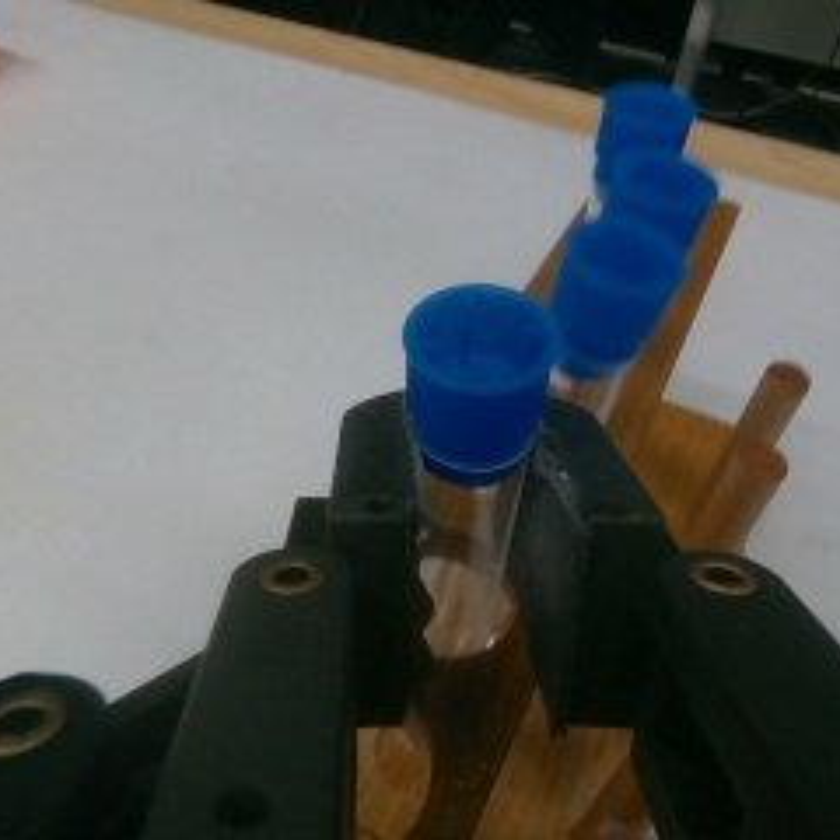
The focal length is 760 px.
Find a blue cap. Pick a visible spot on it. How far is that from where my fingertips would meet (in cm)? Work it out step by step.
Where the fingertips would meet: pixel (447, 463), depth ~ 11.2 cm
Blue cap: pixel (477, 327), depth ~ 7.4 cm
Forward = object depth - fingertip depth = 7.4 - 11.2 = -3.8 cm
Right of the fingertips ~ 0.0 cm
Down from the fingertips ~ -1.5 cm
Total distance = sqrt(forward**2 + right**2 + down**2) = sqrt((-3.8)**2 + 0.0**2 + (-1.5)**2) = 4.1 cm
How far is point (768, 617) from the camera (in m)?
0.064
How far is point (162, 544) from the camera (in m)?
0.218
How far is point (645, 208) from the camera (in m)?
0.092
